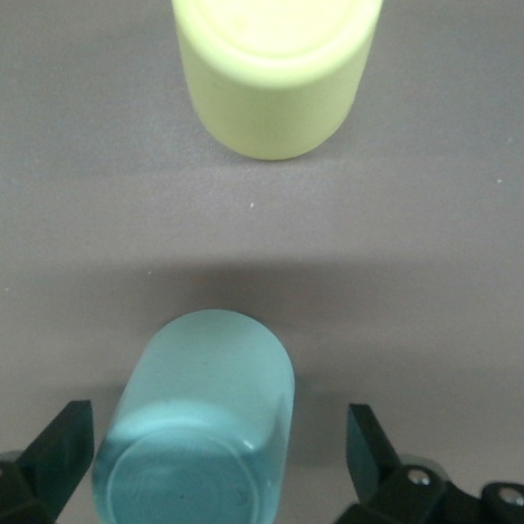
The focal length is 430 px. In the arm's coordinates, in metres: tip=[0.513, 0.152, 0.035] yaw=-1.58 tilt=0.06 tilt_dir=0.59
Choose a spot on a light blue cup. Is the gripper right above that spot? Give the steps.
Light blue cup: pixel (194, 448)
Going straight down, the gripper lands at: (224, 414)
Gap right in the image ≈ -0.004 m
Gap up in the image ≈ 0.010 m, after correcting for the viewing angle (in raw pixels, the point is below the landing spot)
Image right, in the arm's axes = (cos(yaw), sin(yaw)) = (cos(-1.58), sin(-1.58)) = (-0.009, -1.000)
Image up, in the arm's axes = (-sin(yaw), cos(yaw)) = (1.000, -0.009)
Move = gap right · image right + gap up · image up = -0.004 · (-0.009, -1.000) + 0.010 · (1.000, -0.009) = (0.010, 0.004) m
Target = tip + move = (0.513, 0.152) + (0.010, 0.004) = (0.523, 0.156) m
Length of the move = √(0.010² + 0.004²) = 0.011 m
Lined up (within 0.02 m)? 0.011 < 0.02, so yes
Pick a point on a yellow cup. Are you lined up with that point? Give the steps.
Yellow cup: pixel (274, 57)
Going straight down, the gripper lands at: (224, 414)
Gap right in the image ≈ 0.019 m
Gap up in the image ≈ 0.115 m
Image right, in the arm's axes = (cos(yaw), sin(yaw)) = (cos(-1.58), sin(-1.58)) = (-0.009, -1.000)
Image up, in the arm's axes = (-sin(yaw), cos(yaw)) = (1.000, -0.009)
Move = gap right · image right + gap up · image up = 0.019 · (-0.009, -1.000) + 0.115 · (1.000, -0.009) = (0.115, -0.020) m
Target = tip + move = (0.513, 0.152) + (0.115, -0.020) = (0.628, 0.132) m
Length of the move = √(0.115² + (-0.020)²) = 0.117 m
Lined up (within 0.02 m)? 0.117 ≥ 0.02, so no
